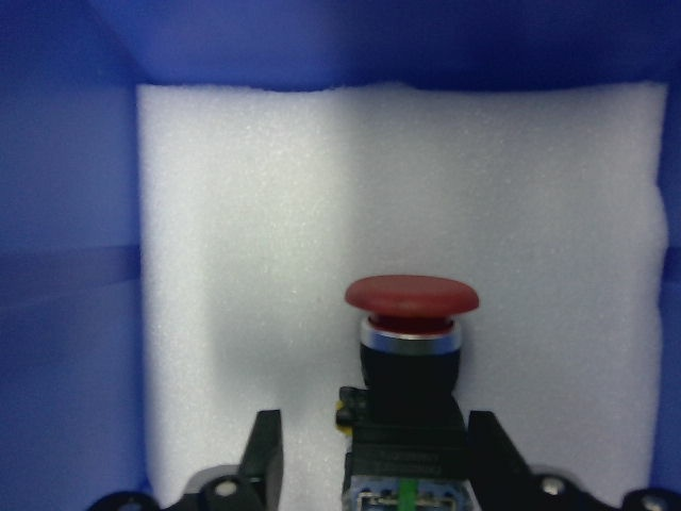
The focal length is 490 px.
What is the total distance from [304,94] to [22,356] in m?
0.110

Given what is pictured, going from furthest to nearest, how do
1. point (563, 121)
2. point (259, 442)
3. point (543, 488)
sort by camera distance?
point (563, 121)
point (259, 442)
point (543, 488)

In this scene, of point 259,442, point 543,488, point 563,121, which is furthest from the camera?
point 563,121

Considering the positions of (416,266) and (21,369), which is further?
(416,266)

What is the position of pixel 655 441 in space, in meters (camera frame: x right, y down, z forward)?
(0.103, 0.061, 0.162)

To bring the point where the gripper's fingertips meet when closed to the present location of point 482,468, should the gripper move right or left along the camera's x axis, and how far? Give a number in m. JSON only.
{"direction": "right", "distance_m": 0.026}

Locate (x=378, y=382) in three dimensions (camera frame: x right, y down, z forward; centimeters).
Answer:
(1.0, 3.6, 14.1)

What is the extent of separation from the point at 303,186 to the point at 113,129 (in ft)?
0.200

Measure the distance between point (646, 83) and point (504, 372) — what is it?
0.103 meters

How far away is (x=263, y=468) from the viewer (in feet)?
0.391

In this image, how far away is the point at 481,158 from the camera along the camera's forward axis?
161 mm

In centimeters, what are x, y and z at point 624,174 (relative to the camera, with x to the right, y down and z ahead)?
(9.0, -2.7, 15.9)

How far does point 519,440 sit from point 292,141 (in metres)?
0.126

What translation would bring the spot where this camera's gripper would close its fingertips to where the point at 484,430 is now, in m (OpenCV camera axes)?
(0.028, -0.008, -0.020)

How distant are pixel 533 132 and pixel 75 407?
0.525ft

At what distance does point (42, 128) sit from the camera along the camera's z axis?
0.121 meters

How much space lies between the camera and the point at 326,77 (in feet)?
0.526

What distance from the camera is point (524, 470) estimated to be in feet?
0.386

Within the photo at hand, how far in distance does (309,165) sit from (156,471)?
11.9 cm

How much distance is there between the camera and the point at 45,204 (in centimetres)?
12.3

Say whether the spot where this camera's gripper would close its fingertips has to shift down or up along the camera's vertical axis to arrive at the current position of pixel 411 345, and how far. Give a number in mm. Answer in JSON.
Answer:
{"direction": "up", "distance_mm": 34}

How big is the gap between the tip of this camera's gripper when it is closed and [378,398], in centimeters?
2.4

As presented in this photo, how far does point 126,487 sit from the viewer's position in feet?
0.525

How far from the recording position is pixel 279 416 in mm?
149

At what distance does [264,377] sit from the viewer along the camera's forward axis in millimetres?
169

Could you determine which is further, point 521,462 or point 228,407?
point 228,407
